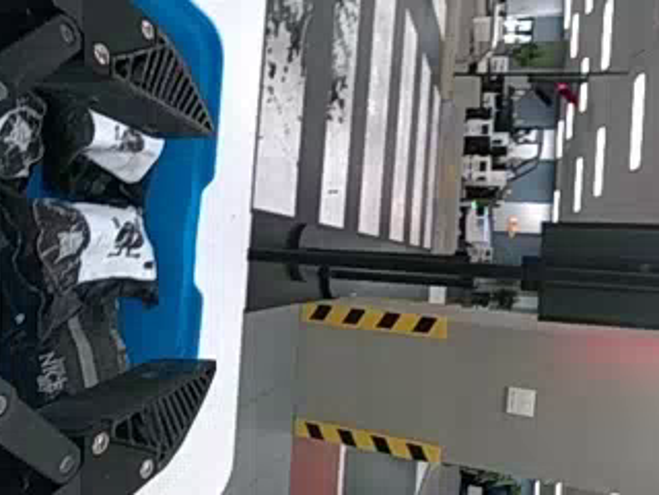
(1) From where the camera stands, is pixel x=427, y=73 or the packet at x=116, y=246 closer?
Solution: the packet at x=116, y=246
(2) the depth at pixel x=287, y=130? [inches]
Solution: 88.7 inches
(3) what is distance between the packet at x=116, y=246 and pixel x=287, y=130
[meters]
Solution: 2.047 meters
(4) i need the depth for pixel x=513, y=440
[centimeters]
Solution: 207.3 centimeters
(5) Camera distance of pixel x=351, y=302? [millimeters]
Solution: 2698 millimeters
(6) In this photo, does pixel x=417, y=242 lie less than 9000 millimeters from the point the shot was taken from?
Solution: yes
